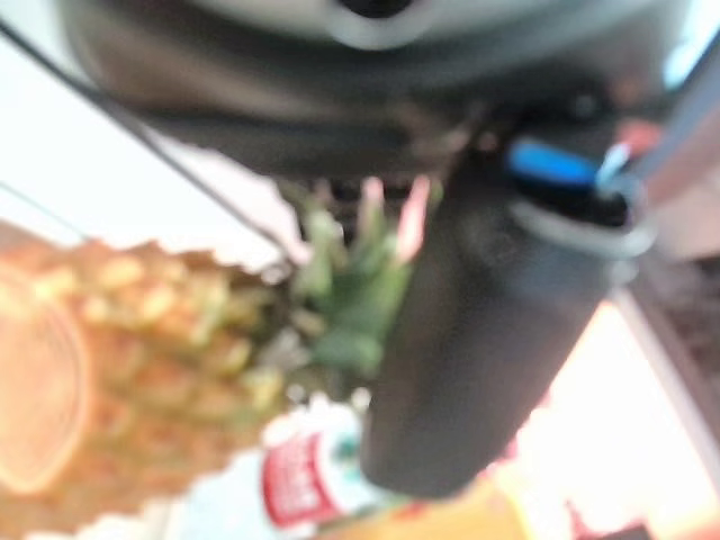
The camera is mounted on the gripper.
Find the distance between the spot at pixel 56,513 and the camera. Use m. Answer in JSON.
Answer:
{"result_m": 0.064}
Please identify which of the spot at pixel 600,278 and the spot at pixel 318,214 is nearest the camera. Answer in JSON.
Answer:
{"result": "spot at pixel 600,278"}
Camera-to-spot at pixel 165,294 range, in m? Answer in JSON.
Answer:
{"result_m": 0.069}
I want to know how far the spot at pixel 174,106 is from the camera. Use m. Answer in JSON.
Answer:
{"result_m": 0.049}
How far does the camera sit from the spot at pixel 601,164, in m? Answer in JSON.
Answer:
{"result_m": 0.046}
The spot at pixel 495,344 is how far from the camera, in m? Answer in JSON.
Answer:
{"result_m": 0.047}
